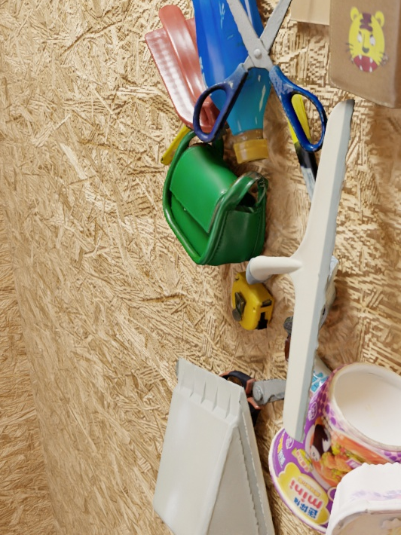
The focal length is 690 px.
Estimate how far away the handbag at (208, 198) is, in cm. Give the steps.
Edge pixels: (219, 138), (219, 265)
Actual span across the line of sight ≈ 13.3 cm
Span in the image = 265 - 138 = 127 px
Distance = focal length · actual span / span in the image = 690 · 13.3 / 127 = 72.3 cm
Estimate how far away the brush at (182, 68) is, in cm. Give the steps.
Edge pixels: (170, 5), (205, 131)
Actual span across the line of sight ≈ 13.2 cm
Span in the image = √((205 - 170)² + (131 - 5)²) = 131 px
Distance = focal length · actual span / span in the image = 690 · 13.2 / 131 = 69.5 cm
